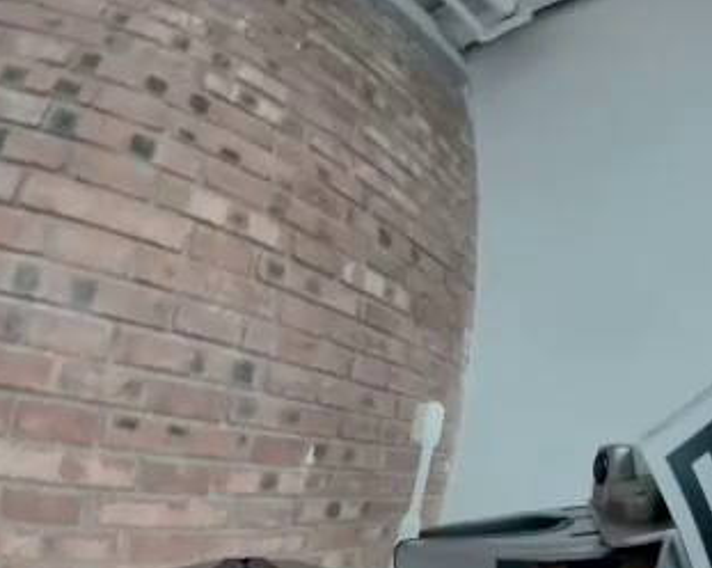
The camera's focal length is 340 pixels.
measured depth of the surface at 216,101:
22 inches
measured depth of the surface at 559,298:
38 inches
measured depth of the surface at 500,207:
46 inches
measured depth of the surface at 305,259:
25 inches
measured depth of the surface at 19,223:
12 inches
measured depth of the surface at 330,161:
29 inches
